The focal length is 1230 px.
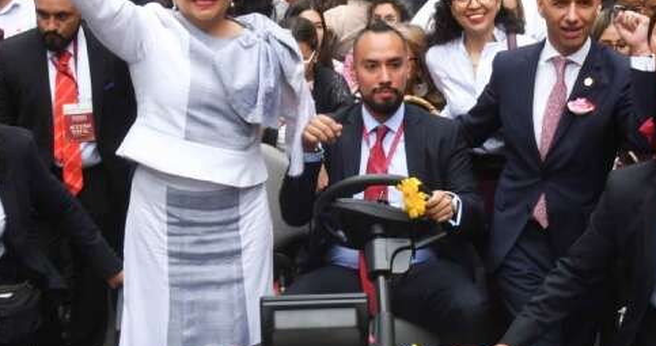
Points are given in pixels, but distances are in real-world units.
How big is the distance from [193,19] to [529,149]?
1506 mm

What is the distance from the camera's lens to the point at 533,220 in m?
4.83

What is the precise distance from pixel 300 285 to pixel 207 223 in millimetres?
685

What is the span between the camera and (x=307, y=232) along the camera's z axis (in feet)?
16.7

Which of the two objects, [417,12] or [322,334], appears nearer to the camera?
[322,334]

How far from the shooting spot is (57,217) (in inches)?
176

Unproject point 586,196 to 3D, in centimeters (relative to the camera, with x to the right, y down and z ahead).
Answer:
(100, 9, 479)

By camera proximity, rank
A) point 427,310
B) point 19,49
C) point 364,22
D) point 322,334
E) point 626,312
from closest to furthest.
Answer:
1. point 322,334
2. point 626,312
3. point 427,310
4. point 19,49
5. point 364,22

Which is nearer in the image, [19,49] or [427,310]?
[427,310]

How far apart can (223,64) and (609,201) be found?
1.33 m

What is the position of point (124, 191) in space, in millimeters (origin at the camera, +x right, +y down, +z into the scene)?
(-1007, 94, 6050)

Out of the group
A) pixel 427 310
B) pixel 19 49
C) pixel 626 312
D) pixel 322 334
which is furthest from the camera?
pixel 19 49

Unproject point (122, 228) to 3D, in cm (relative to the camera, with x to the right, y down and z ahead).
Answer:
(-104, 28, 620)

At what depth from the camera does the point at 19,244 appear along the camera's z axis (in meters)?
4.32

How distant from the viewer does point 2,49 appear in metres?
5.75

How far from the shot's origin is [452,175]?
15.9 feet

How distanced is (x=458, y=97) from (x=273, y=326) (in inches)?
104

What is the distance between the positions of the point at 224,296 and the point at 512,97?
1476 millimetres

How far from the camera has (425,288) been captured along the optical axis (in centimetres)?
470

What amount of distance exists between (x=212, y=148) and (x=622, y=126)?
1693 millimetres

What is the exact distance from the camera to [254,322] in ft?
14.2

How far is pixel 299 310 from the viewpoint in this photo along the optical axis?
339cm

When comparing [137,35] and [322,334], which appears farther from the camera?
[137,35]
